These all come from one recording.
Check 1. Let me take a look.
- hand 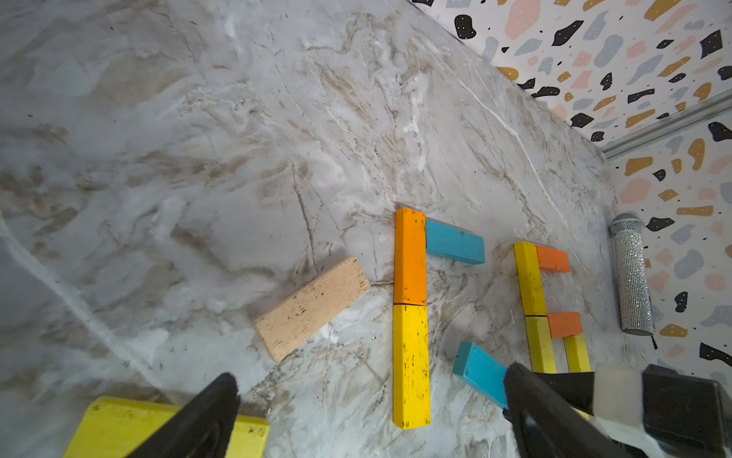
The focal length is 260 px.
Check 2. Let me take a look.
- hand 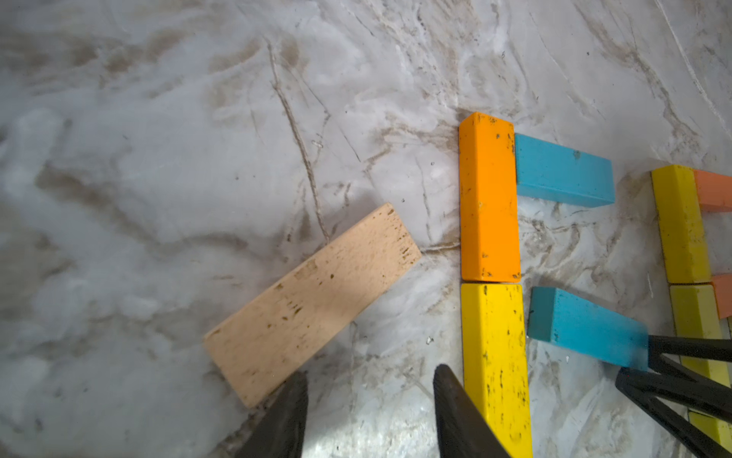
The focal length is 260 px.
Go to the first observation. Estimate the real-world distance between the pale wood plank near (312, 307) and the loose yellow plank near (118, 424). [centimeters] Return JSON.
{"answer_cm": 11.2}

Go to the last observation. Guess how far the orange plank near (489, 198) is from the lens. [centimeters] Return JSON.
{"answer_cm": 13.8}

